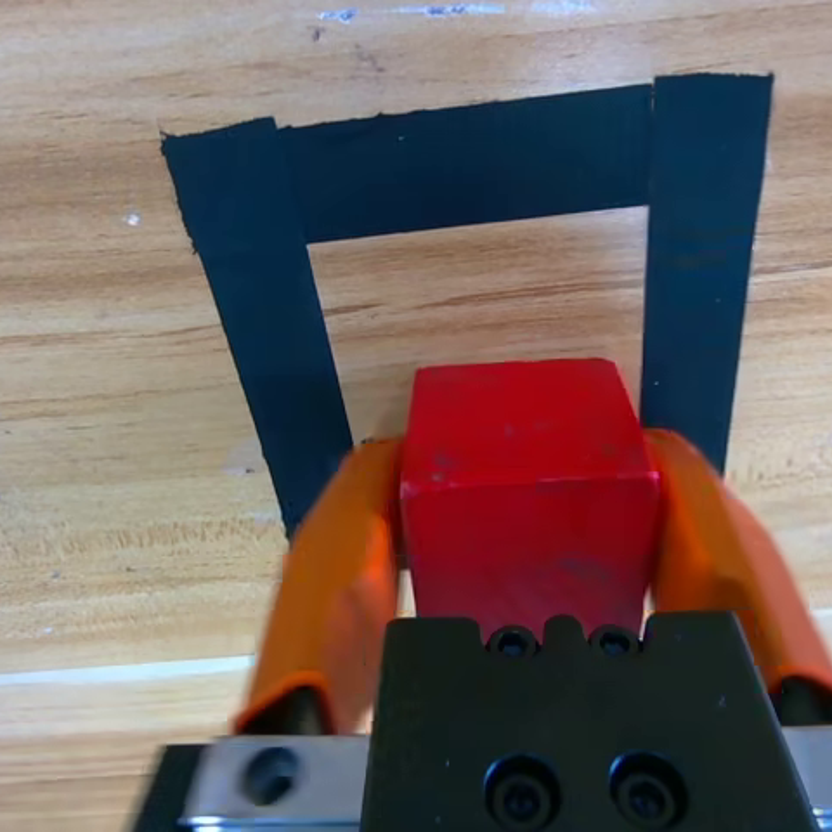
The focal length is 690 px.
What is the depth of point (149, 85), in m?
0.110
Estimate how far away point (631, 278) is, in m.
0.129
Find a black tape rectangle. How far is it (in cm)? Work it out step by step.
Location: (555, 155)
Edges: (292, 185), (649, 144)
Size in pixels = sqrt((649 - 292)**2 + (185 - 144)**2) = 359 px
True size ~ 6.2 cm
Depth = focal length * true size / size in pixels = 690 * 6.2 / 359 = 11.9 cm
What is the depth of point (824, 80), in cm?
11.1
